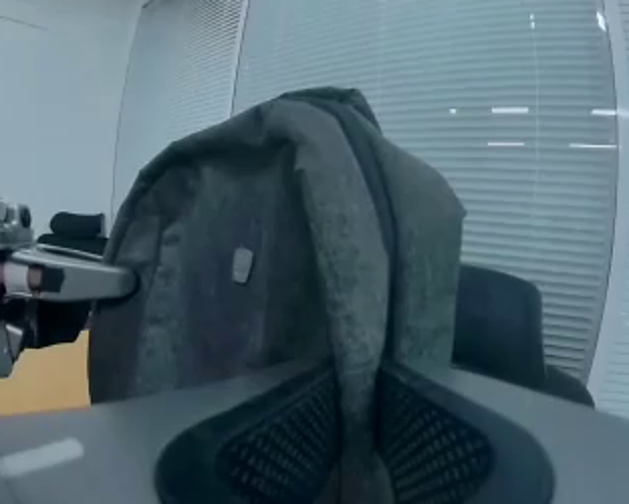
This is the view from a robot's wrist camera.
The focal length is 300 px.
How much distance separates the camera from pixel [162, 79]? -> 123.7 centimetres
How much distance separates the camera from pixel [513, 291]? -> 43.9 centimetres
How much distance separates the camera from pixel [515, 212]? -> 52.8 centimetres
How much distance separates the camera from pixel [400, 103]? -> 64.2 centimetres
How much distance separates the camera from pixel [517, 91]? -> 48.6 centimetres
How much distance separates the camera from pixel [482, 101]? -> 53.2 centimetres
